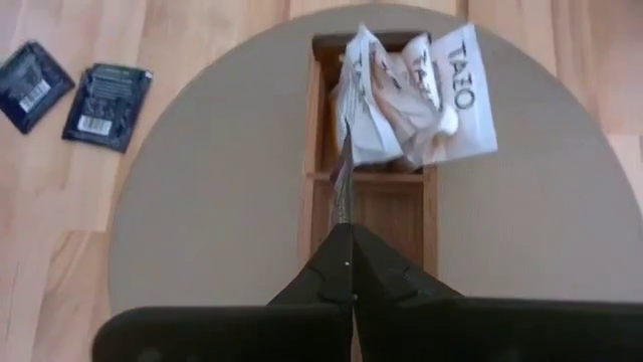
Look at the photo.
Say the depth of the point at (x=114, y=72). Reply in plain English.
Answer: Roughly 29 cm.
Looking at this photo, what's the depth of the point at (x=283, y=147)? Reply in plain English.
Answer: Its depth is about 25 cm.
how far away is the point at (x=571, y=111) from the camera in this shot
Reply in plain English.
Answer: About 23 cm.
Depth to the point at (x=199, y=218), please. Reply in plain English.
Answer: 25 cm, roughly.
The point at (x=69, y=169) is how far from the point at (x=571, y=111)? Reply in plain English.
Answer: About 40 cm apart.
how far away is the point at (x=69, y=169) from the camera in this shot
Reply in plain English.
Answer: The depth is 28 cm.
